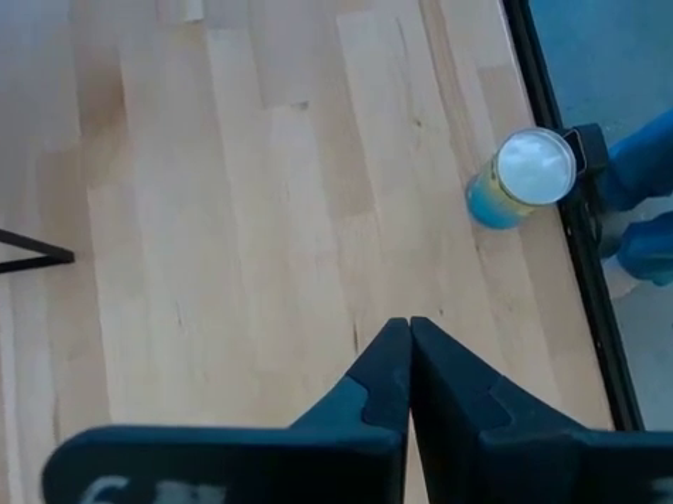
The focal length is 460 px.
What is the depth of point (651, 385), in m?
1.235
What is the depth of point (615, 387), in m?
0.449
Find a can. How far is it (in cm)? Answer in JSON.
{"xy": [523, 181], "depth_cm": 37.6}
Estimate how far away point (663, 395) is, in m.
1.234
